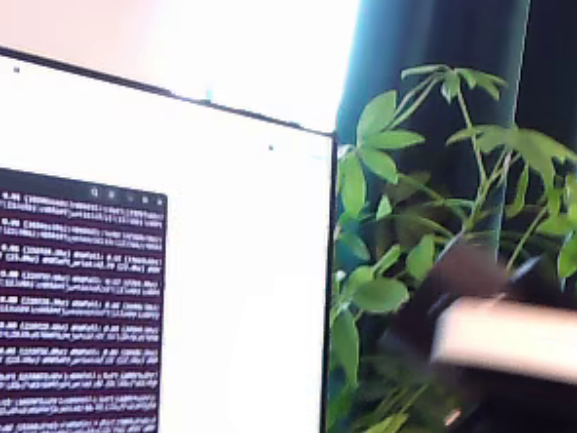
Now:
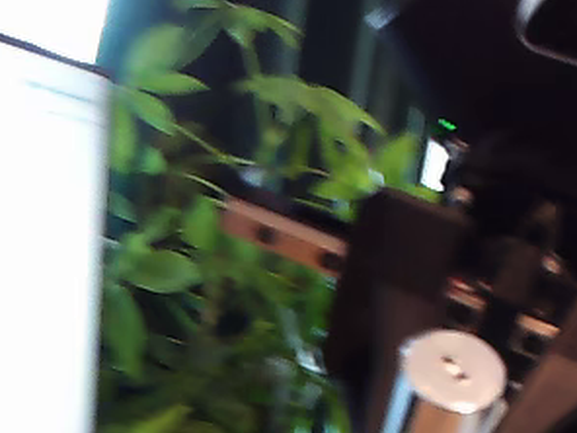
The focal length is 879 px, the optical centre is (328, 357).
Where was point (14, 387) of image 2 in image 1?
[258, 384]
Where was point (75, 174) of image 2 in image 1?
[307, 216]
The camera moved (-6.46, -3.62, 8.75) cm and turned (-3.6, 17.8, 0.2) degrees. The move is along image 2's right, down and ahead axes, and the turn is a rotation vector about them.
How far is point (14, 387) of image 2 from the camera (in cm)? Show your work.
In image 1: (258, 384)
Lens distortion: small
Without the rotation = (258, 384) rotated by (3.6, -17.8, -0.2) degrees = (-34, 329)
Disparity in y = 329 - 387 = -58 px
Pixels from centre = 329 - 357 = -28 px
Depth = (focal length * move down - pixels from centre * move ahead) / disparity = (879 * (-3.62) - (-28) * 8.75) / (-58) = (-3181.98 - (-245)) / (-58) = -2936.98 / (-58) = 50.6 cm
